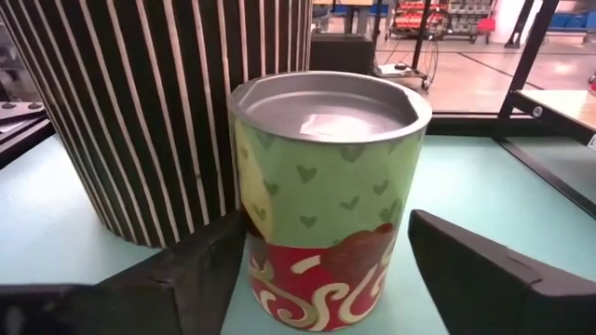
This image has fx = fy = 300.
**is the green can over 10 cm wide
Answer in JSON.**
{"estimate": false}

